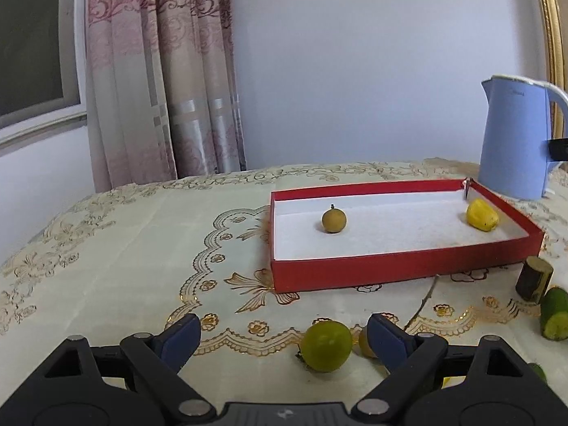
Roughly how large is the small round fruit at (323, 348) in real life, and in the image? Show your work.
True size ≈ 3.5 cm
Edges: (312, 369), (339, 322)
Size in the image = sqrt((339 - 312)^2 + (369 - 322)^2) = 54 px
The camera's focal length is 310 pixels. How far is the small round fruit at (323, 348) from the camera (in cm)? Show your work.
Depth = focal length * true size / size in the image = 310 * 3.5 / 54 = 20.1 cm
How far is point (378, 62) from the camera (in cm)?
97.6
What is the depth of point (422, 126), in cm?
103.8
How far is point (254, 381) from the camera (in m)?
0.19
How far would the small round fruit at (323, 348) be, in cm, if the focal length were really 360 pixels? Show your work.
Depth = focal length * true size / size in the image = 360 * 3.5 / 54 = 23.3 cm
